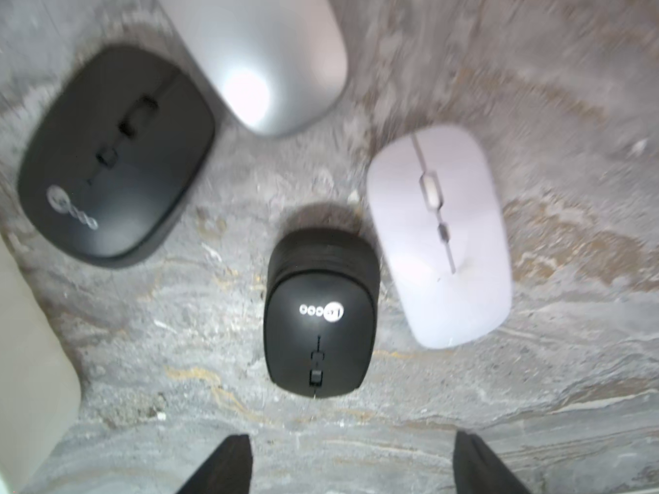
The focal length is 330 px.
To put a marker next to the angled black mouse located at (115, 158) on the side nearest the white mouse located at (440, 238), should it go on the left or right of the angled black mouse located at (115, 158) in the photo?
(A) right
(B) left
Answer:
A
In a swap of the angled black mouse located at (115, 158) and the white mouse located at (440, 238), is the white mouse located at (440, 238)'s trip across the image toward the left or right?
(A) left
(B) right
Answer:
A
